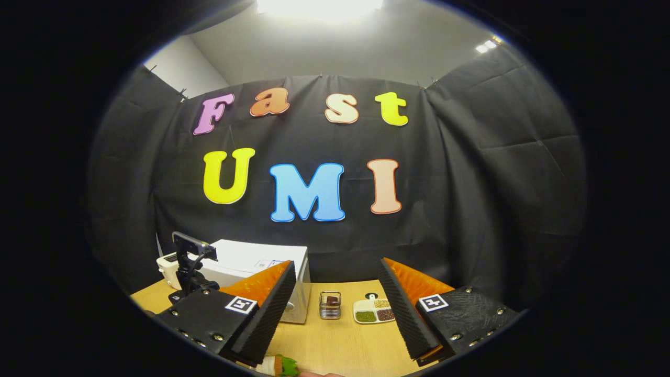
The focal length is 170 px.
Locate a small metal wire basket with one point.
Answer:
(328, 305)

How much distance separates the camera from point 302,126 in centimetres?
72.6

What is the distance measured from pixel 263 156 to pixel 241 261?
1.656ft

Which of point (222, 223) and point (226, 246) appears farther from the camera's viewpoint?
point (222, 223)

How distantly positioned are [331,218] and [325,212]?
0.037m

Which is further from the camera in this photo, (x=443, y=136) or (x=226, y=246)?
(x=443, y=136)

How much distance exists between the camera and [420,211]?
2.528 ft

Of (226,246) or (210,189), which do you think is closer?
(226,246)

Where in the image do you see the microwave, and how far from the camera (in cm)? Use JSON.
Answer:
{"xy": [261, 262], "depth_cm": 42.9}

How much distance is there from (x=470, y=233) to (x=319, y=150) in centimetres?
85.3

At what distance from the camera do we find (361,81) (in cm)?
80.6

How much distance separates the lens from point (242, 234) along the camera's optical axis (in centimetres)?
64.9

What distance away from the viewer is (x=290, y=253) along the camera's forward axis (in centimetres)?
53.9

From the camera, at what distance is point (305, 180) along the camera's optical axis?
0.715 meters

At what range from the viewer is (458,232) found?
0.656 metres

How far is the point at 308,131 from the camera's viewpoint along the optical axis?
0.729 m

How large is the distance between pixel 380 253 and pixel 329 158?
55.4cm

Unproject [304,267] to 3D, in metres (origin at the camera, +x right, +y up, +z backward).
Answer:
(-0.106, -0.282, -0.496)

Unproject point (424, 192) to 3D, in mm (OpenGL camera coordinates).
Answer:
(453, 0, -776)

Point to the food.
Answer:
(277,365)
